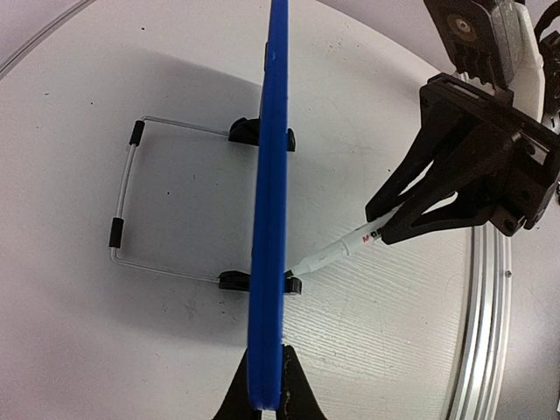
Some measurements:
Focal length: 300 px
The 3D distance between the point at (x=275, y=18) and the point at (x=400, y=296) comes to three hundred four millimetres.
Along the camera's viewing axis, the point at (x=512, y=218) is one hundred thirty-seven millimetres out.
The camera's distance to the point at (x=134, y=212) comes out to two hundred sixty-three millimetres.
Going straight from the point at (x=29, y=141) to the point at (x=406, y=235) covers three hundred seventy-seven millimetres.
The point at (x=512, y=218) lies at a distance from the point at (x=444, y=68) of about six hundred five millimetres.
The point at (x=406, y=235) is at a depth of one hundred forty-eight millimetres.
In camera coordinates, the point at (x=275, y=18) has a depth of eighty-four millimetres.
